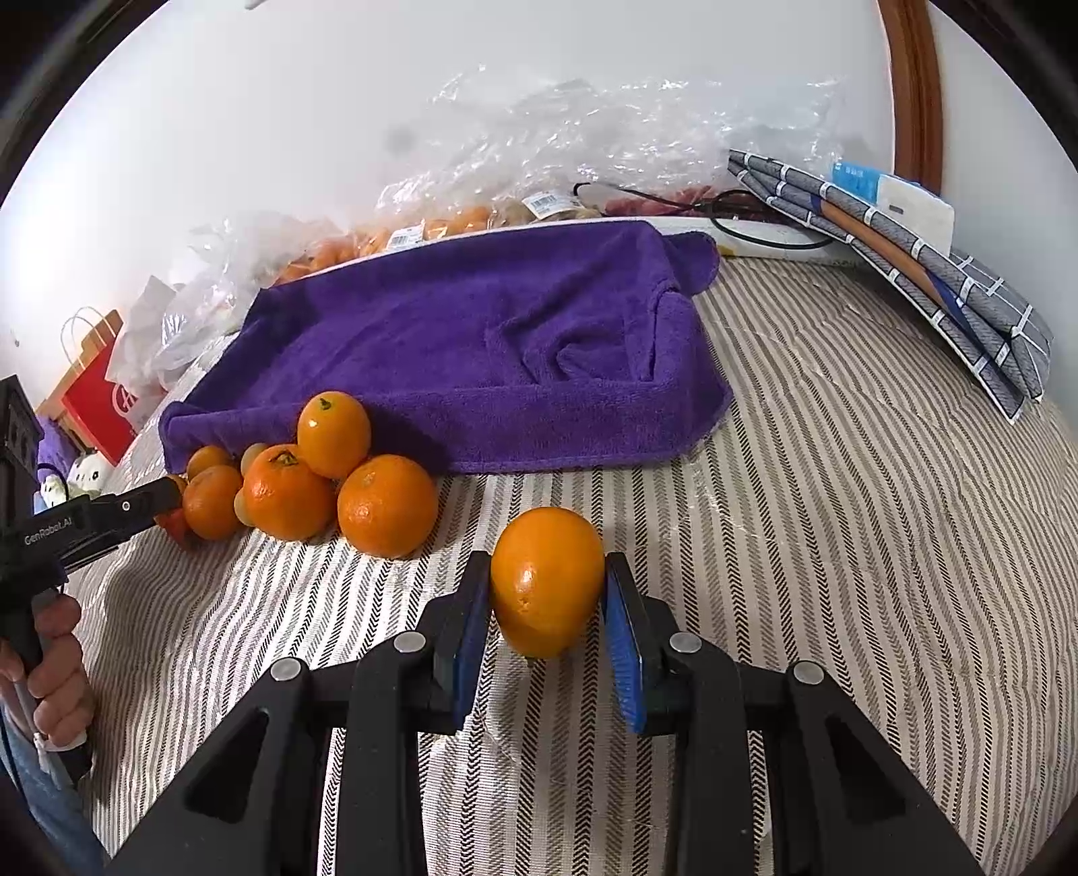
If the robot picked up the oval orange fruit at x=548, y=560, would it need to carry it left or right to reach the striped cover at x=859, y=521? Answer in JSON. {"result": "right"}
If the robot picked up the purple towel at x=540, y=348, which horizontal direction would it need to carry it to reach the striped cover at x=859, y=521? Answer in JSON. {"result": "right"}
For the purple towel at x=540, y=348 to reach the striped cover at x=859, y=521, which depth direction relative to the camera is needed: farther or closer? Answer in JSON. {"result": "closer"}
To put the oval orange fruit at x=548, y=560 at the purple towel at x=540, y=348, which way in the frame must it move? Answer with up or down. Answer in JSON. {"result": "up"}
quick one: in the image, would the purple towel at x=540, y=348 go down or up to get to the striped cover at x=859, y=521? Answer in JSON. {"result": "down"}
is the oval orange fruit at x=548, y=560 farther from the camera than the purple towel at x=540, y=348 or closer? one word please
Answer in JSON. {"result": "closer"}
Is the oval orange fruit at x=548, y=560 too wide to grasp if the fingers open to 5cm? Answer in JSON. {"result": false}
